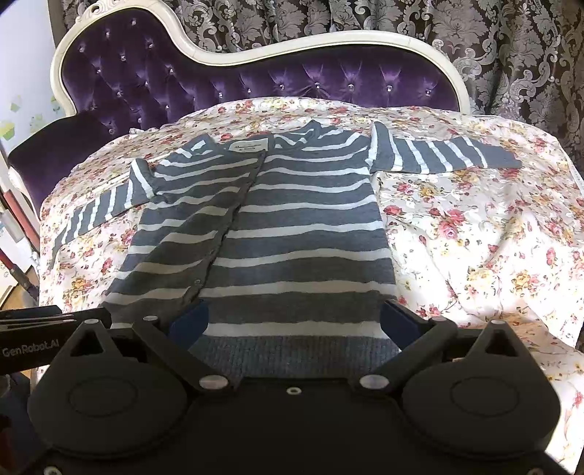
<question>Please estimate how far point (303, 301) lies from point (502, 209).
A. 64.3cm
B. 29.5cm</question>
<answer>B.</answer>
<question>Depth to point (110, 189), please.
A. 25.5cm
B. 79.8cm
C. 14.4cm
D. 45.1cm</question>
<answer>D.</answer>
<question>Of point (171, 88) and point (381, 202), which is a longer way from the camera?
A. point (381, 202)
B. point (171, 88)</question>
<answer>B.</answer>
